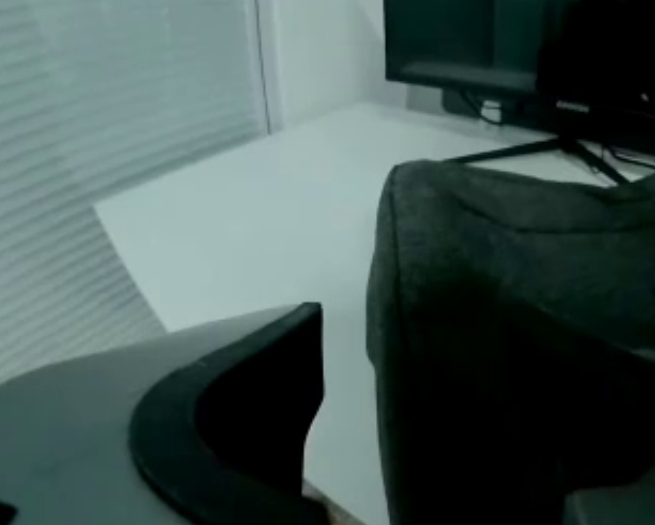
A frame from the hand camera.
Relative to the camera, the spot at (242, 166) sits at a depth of 48.8 cm.
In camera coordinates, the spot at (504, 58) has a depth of 31.3 cm.
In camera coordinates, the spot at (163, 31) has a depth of 39.8 cm.
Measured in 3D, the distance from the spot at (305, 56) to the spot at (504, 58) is 39.2 cm.
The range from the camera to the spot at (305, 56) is 54.6 cm.
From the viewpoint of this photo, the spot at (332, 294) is 28.9 cm away.
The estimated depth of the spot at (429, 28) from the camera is 35.3 cm.
